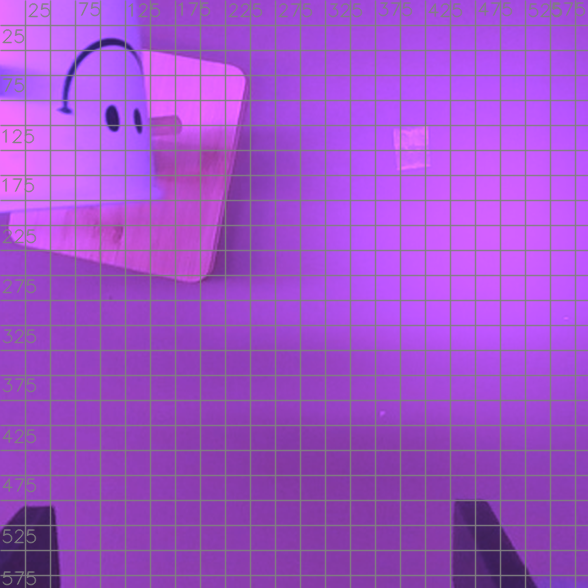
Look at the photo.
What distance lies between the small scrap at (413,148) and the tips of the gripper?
357 mm.
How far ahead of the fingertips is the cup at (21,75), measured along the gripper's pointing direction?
59 mm.
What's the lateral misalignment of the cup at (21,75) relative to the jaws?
79 mm left.
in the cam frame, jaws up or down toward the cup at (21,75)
Up.
